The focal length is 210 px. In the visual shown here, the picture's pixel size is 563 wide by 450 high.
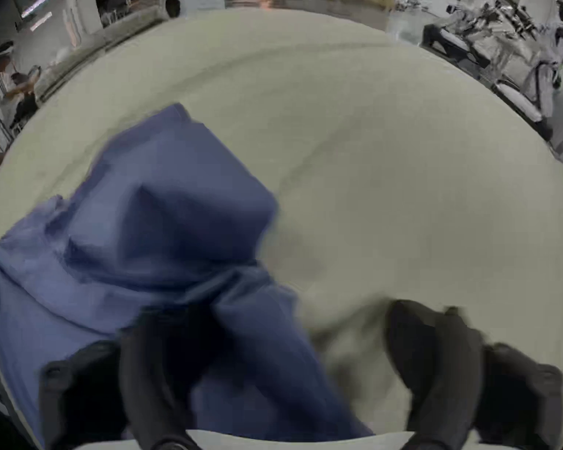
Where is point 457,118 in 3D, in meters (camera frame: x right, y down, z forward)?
(0.216, -0.131, 0.170)

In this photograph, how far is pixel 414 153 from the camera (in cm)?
14.0

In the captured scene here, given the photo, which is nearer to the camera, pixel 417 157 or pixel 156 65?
pixel 417 157

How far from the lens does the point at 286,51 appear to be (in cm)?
22.9

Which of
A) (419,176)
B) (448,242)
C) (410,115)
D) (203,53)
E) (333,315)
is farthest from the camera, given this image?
(203,53)

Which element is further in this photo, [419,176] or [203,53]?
[203,53]

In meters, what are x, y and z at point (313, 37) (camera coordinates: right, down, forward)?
(0.049, -0.338, 0.268)

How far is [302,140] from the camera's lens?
0.477 ft

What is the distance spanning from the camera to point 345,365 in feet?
0.25

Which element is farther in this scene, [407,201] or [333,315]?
[407,201]

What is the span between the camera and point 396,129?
6.00 inches

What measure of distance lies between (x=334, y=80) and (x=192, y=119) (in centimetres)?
15.5

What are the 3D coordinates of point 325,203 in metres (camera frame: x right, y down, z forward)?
(0.027, -0.013, 0.123)

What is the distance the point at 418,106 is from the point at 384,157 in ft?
0.38

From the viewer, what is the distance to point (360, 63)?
21.5 cm

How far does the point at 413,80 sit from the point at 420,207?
232 millimetres

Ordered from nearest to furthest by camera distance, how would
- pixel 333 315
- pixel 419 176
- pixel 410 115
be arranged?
pixel 333 315, pixel 419 176, pixel 410 115

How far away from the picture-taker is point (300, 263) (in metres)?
0.10

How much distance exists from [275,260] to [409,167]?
12.2 centimetres

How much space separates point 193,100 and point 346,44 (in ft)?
0.92

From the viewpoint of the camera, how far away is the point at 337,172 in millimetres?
132

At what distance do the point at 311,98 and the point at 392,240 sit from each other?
14.7cm

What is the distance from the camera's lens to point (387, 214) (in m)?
0.12
